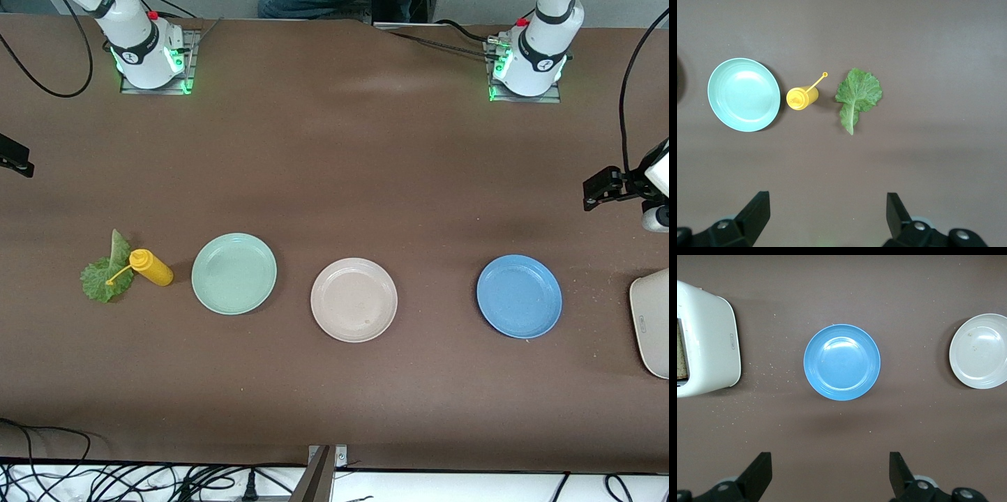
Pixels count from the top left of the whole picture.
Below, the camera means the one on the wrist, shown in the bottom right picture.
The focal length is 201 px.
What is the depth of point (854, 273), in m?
0.51
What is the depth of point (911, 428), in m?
0.58
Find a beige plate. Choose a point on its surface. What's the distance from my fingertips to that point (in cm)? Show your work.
Where the fingertips would meet: at (831, 456), depth ≈ 16.4 cm
Beige plate: at (981, 358), depth ≈ 54.7 cm
Forward = object depth − fingertip depth = 54.7 − 16.4 = 38.3 cm
Right of the fingertips ≈ 39.2 cm
Down from the fingertips ≈ -12.5 cm
Total distance = √(forward² + right² + down²) = √(38.3² + 39.2² + (-12.5)²) = 56.2 cm
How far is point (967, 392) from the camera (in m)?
0.57
